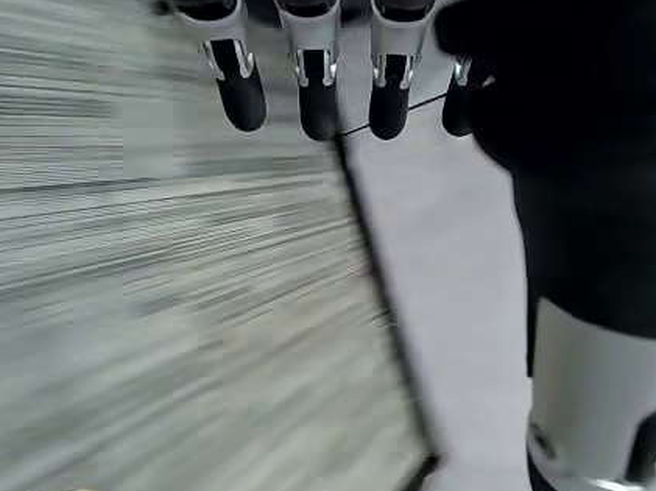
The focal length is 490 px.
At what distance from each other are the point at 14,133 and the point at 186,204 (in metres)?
0.251

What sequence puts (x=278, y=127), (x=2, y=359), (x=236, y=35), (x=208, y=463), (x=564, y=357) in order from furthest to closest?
(x=278, y=127), (x=208, y=463), (x=2, y=359), (x=236, y=35), (x=564, y=357)

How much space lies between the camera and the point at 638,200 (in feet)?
0.199

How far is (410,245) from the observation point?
3.636 feet

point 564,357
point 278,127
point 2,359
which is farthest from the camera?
point 278,127

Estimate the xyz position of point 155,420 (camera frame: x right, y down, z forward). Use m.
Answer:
(-0.248, 0.254, 0.748)

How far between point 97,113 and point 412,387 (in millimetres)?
875

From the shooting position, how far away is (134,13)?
81.0 cm

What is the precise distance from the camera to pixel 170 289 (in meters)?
0.797

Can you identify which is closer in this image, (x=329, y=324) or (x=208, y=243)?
(x=208, y=243)

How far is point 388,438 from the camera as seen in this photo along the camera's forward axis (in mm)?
1156

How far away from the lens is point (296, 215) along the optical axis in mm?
1045

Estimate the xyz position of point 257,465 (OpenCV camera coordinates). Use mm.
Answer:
(-119, 382, 876)

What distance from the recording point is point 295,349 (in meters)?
0.985

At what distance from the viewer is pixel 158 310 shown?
77.5cm

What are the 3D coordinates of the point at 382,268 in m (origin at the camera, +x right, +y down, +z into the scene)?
(0.132, 0.057, 1.162)

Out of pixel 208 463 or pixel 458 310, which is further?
pixel 458 310

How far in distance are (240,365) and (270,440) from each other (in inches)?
6.02

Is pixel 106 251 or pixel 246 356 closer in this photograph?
pixel 106 251

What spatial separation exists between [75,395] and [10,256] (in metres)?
0.192

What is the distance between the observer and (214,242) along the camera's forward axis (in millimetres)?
874

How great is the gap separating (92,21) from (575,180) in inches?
33.53

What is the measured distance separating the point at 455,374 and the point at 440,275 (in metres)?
0.236
